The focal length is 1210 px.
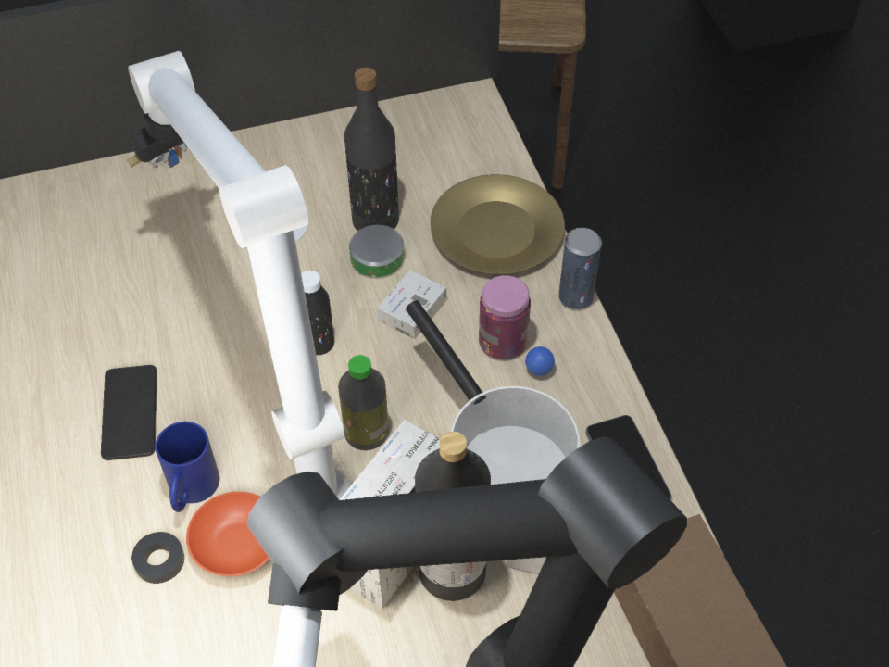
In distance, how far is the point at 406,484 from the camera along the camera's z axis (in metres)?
1.433

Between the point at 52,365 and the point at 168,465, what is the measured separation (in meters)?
0.329

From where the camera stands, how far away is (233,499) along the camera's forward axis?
161.8cm

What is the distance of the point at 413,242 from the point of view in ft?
6.306

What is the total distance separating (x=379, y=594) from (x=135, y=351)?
55.5 centimetres

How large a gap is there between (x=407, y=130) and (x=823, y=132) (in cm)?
152.8

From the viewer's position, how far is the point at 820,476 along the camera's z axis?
2.544 m

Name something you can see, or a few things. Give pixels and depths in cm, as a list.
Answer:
- ball (540,361): 173.3 cm
- mug (191,475): 158.5 cm

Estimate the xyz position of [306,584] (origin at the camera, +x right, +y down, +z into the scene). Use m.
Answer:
(-0.136, 0.248, 1.200)

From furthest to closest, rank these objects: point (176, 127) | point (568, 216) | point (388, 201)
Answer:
point (568, 216)
point (388, 201)
point (176, 127)

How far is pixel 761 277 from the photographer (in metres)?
2.871

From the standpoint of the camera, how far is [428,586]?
155.0cm

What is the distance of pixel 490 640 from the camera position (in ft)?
4.245

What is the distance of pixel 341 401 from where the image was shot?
63.88 inches

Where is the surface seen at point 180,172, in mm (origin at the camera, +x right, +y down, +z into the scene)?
(-440, -267, 2016)

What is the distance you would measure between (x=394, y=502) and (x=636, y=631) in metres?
0.483

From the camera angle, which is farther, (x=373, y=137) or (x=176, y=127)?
(x=373, y=137)
